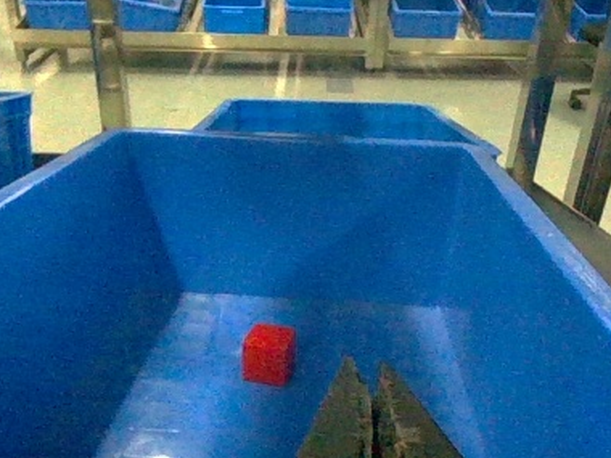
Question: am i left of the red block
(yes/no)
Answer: No.

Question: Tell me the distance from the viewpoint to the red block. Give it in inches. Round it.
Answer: About 20 inches.

